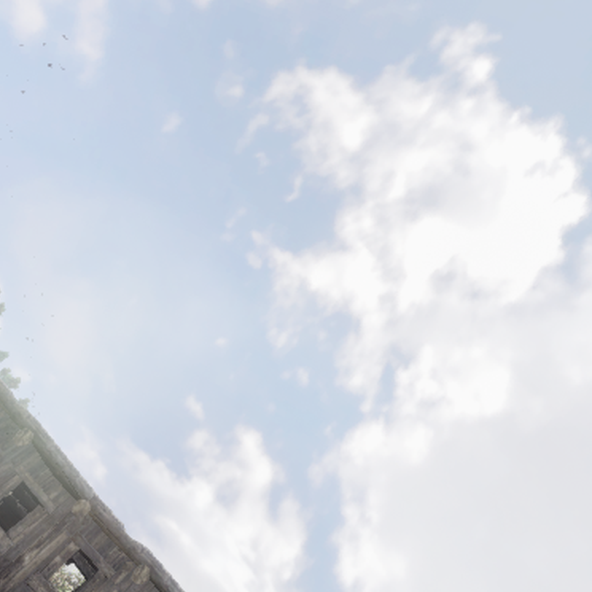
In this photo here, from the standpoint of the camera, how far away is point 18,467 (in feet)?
38.2

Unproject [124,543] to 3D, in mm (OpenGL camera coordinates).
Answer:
(-4326, -6132, -12053)

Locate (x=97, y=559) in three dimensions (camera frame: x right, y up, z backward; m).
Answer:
(-4.81, -6.29, -11.55)

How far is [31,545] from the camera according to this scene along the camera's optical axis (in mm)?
11008

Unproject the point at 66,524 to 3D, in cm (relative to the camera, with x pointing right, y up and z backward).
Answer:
(-561, -550, -1159)

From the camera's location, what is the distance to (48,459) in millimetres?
12050

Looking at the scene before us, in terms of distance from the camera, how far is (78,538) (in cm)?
1154

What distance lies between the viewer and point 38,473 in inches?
466

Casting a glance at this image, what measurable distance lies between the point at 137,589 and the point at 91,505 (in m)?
2.28

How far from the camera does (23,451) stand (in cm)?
1186

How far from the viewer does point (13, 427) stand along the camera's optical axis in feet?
38.9

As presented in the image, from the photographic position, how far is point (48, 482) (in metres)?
11.9

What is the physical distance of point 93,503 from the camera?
12098 millimetres

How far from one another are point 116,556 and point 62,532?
143 cm
